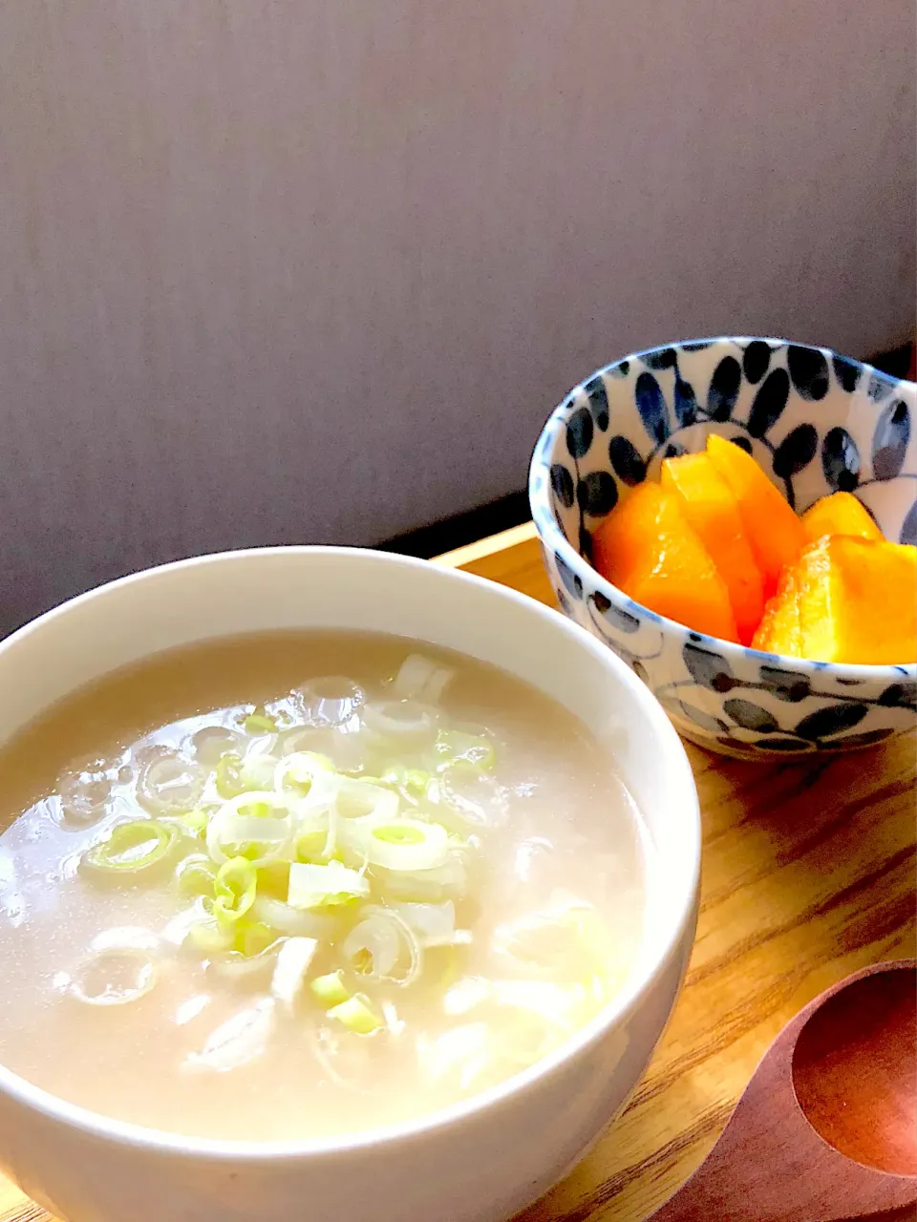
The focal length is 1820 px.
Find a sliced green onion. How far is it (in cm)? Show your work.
Position in the image: (398, 843)
Edges: (344, 833), (448, 850)
Span in the image = √((448 − 344)² + (850 − 833)²) = 105 px
Actual span ≈ 1.8 cm
Distance from the camera = focal length × actual span / span in the image = 1820 × 1.8 / 105 = 31.2 cm
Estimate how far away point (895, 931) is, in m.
0.36
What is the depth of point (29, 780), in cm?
32.2
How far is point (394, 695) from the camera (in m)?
0.34
